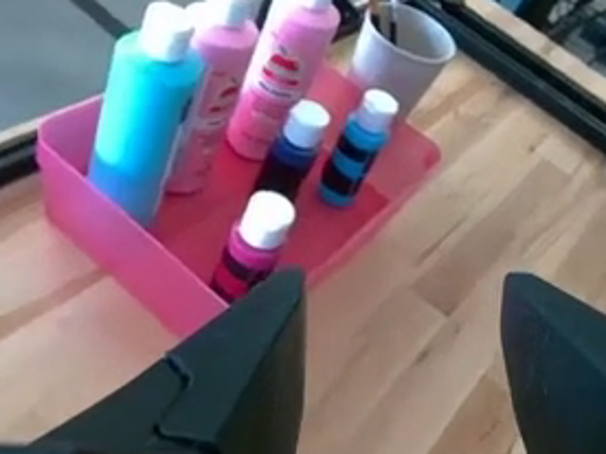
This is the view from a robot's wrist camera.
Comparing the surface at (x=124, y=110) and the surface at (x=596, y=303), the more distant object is the surface at (x=596, y=303).
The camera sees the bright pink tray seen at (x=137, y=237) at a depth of 41.4 centimetres.
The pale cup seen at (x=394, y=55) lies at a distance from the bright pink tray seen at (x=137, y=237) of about 27.2 centimetres.
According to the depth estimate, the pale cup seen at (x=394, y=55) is 57.0 centimetres from the camera.
